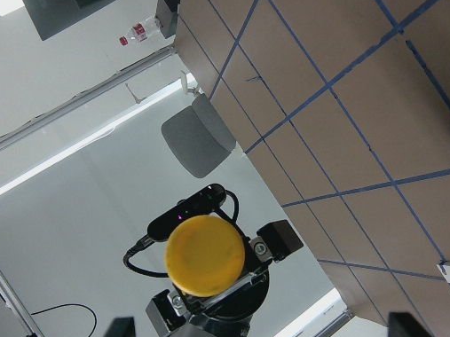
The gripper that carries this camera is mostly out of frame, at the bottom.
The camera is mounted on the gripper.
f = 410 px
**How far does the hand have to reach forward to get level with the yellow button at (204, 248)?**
Close to 71 millimeters.

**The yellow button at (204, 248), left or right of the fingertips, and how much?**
My estimate is 26 millimeters to the left.

